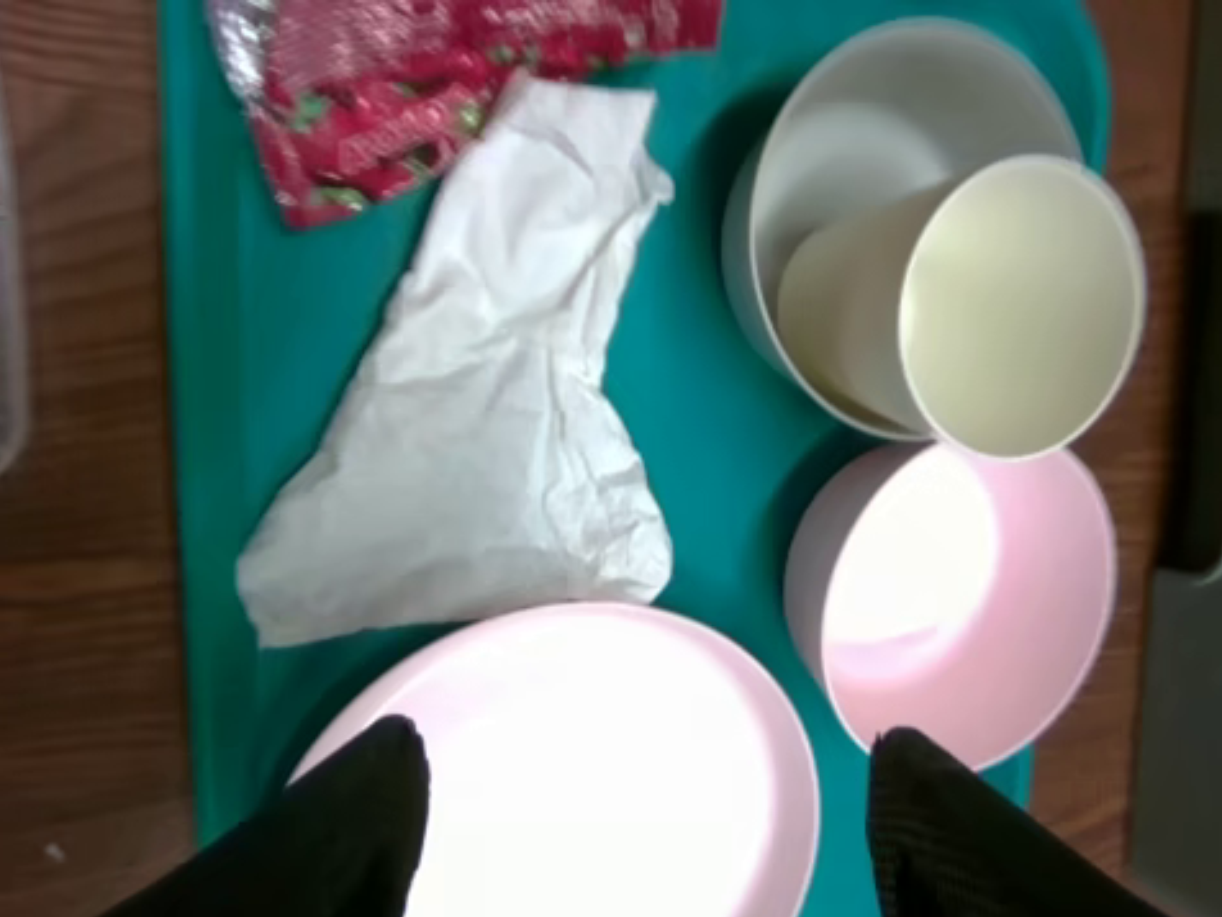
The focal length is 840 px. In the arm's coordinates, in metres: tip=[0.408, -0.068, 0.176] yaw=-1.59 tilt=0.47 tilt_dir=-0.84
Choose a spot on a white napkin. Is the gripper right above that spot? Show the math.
White napkin: pixel (463, 512)
Going straight down, the gripper lands at: (457, 502)
Gap right in the image ~ 0.001 m
Gap up in the image ~ -0.003 m
Image right, in the arm's axes = (cos(yaw), sin(yaw)) = (cos(-1.59), sin(-1.59)) = (-0.019, -1.000)
Image up, in the arm's axes = (-sin(yaw), cos(yaw)) = (1.000, -0.019)
Move = gap right * image right + gap up * image up = 0.001 * (-0.019, -1.000) + (-0.003) * (1.000, -0.019) = (-0.003, -0.001) m
Target = tip + move = (0.408, -0.068) + (-0.003, -0.001) = (0.405, -0.069) m
Distance to move = sqrt((-0.003)**2 + (-0.001)**2) = 0.003 m
Lined up (within 0.02 m)? 0.003 < 0.02, so yes
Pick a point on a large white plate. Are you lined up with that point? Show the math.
Large white plate: pixel (625, 810)
Going straight down, the gripper lands at: (457, 502)
Gap right in the image ~ 0.056 m
Gap up in the image ~ -0.115 m
Image right, in the arm's axes = (cos(yaw), sin(yaw)) = (cos(-1.59), sin(-1.59)) = (-0.019, -1.000)
Image up, in the arm's axes = (-sin(yaw), cos(yaw)) = (1.000, -0.019)
Move = gap right * image right + gap up * image up = 0.056 * (-0.019, -1.000) + (-0.115) * (1.000, -0.019) = (-0.116, -0.054) m
Target = tip + move = (0.408, -0.068) + (-0.116, -0.054) = (0.292, -0.122) m
Distance to move = sqrt((-0.116)**2 + (-0.054)**2) = 0.128 m
Lined up (within 0.02 m)? 0.128 >= 0.02, so no
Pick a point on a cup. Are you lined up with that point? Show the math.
Cup: pixel (966, 294)
Going straight down, the gripper lands at: (457, 502)
Gap right in the image ~ 0.117 m
Gap up in the image ~ 0.060 m
Image right, in the arm's axes = (cos(yaw), sin(yaw)) = (cos(-1.59), sin(-1.59)) = (-0.019, -1.000)
Image up, in the arm's axes = (-sin(yaw), cos(yaw)) = (1.000, -0.019)
Move = gap right * image right + gap up * image up = 0.117 * (-0.019, -1.000) + 0.060 * (1.000, -0.019) = (0.058, -0.118) m
Target = tip + move = (0.408, -0.068) + (0.058, -0.118) = (0.466, -0.186) m
Distance to move = sqrt(0.058**2 + (-0.118)**2) = 0.131 m
Lined up (within 0.02 m)? 0.131 >= 0.02, so no
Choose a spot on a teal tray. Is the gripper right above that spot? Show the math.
Teal tray: pixel (275, 291)
Going straight down, the gripper lands at: (457, 502)
Gap right in the image ~ -0.048 m
Gap up in the image ~ 0.061 m
Image right, in the arm's axes = (cos(yaw), sin(yaw)) = (cos(-1.59), sin(-1.59)) = (-0.019, -1.000)
Image up, in the arm's axes = (-sin(yaw), cos(yaw)) = (1.000, -0.019)
Move = gap right * image right + gap up * image up = -0.048 * (-0.019, -1.000) + 0.061 * (1.000, -0.019) = (0.062, 0.047) m
Target = tip + move = (0.408, -0.068) + (0.062, 0.047) = (0.470, -0.021) m
Distance to move = sqrt(0.062**2 + 0.047**2) = 0.078 m
Lined up (within 0.02 m)? 0.078 >= 0.02, so no
